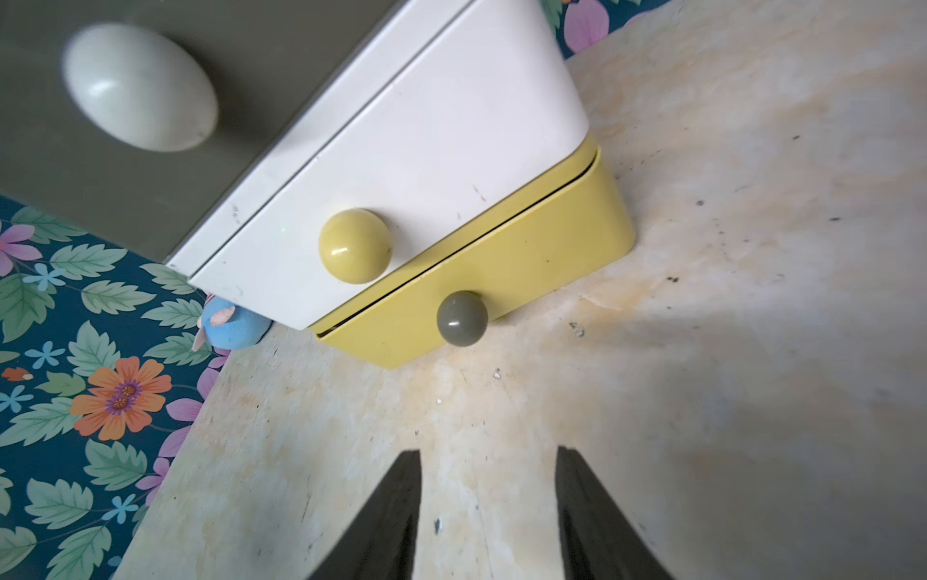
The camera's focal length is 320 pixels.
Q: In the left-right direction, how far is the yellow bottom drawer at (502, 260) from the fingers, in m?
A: 0.011 m to the right or so.
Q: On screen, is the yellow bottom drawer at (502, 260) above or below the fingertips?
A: In the camera image, the yellow bottom drawer at (502, 260) is above the fingertips.
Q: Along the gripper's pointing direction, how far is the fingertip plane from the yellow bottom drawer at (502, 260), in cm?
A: Estimated 8.9 cm.
